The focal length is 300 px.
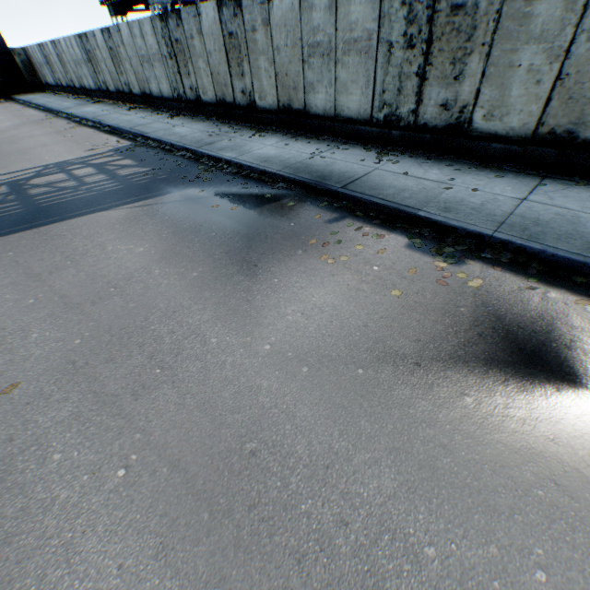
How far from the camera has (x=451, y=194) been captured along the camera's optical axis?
5.50 m

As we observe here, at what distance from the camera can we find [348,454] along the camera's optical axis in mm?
2457

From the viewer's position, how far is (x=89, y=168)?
30.2 ft

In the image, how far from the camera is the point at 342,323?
3.56 m

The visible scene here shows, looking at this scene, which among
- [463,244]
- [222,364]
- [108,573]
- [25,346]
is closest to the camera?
[108,573]

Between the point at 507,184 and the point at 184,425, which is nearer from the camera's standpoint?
the point at 184,425

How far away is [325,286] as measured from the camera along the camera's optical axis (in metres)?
4.10

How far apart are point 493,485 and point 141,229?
252 inches

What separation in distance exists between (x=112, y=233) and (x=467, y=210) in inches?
257

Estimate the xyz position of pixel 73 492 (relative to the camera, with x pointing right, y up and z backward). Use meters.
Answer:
(-1.81, -1.61, -2.40)

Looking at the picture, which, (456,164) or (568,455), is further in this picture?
(456,164)

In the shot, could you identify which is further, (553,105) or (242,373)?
(553,105)

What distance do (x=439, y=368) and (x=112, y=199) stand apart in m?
7.77

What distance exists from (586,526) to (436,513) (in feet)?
3.19

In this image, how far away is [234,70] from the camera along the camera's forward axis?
10.4 meters

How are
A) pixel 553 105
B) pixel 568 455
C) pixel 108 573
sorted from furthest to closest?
pixel 553 105 → pixel 568 455 → pixel 108 573

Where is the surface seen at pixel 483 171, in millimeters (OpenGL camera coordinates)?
(3939, 2572, -6164)

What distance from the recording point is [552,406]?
2.63 m

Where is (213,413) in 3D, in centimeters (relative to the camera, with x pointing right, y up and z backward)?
(-78, -113, -282)

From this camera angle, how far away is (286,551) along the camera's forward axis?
6.65 ft

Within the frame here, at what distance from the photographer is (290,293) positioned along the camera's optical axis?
13.3 feet

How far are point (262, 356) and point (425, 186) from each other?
4.81 m

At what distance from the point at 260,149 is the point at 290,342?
7.14m
